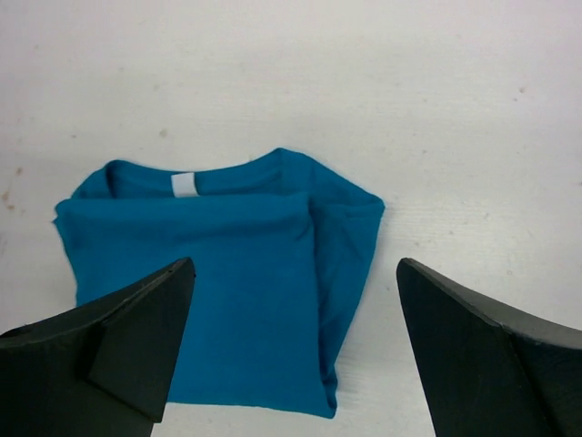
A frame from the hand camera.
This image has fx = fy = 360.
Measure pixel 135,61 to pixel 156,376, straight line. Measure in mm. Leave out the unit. 325
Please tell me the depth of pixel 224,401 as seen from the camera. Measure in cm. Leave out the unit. 28.7
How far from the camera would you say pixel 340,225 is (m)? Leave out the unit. 0.276
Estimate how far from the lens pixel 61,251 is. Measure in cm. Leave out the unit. 34.1
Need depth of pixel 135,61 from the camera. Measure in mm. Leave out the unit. 339
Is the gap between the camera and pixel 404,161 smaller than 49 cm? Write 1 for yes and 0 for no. 1
